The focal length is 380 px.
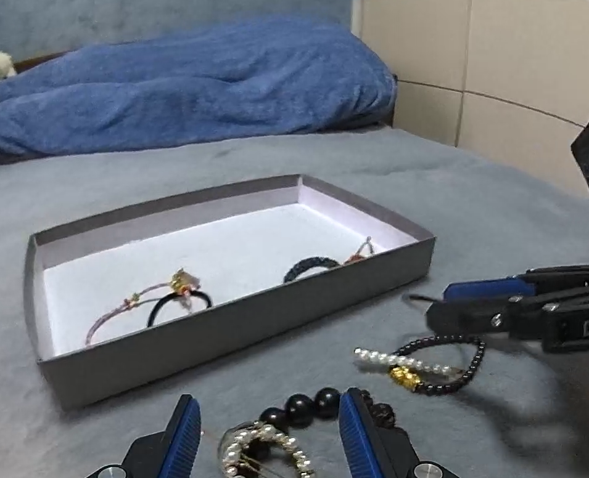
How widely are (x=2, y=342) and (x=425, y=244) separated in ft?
1.057

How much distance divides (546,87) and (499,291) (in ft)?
4.446

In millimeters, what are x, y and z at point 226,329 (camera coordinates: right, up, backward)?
(-36, -48, -196)

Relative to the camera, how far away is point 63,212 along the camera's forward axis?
42.3 cm

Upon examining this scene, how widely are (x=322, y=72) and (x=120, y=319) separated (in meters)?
0.995

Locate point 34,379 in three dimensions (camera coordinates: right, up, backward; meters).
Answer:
(-0.152, -0.075, -0.173)

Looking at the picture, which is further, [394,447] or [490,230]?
[490,230]

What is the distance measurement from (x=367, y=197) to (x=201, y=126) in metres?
0.619

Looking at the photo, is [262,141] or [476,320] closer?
[476,320]

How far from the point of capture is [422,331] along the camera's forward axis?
23.7 cm

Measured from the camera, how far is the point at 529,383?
0.191m

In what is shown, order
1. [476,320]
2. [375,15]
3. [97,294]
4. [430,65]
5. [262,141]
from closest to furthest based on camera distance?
1. [476,320]
2. [97,294]
3. [262,141]
4. [430,65]
5. [375,15]

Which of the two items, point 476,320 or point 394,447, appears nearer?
point 394,447

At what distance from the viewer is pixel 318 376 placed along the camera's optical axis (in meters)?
0.196

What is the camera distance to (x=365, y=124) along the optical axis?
1128 mm

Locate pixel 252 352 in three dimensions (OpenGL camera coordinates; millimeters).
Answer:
(-24, -65, -211)

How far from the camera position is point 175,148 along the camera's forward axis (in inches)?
29.68

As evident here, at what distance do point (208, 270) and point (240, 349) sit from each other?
97 millimetres

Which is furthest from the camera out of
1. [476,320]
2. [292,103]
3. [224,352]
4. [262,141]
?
[292,103]

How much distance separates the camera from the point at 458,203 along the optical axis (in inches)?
20.49

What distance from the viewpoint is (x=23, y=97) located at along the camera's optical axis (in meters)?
0.800

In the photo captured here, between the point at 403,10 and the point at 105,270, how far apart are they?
1955mm

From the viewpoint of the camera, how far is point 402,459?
77mm
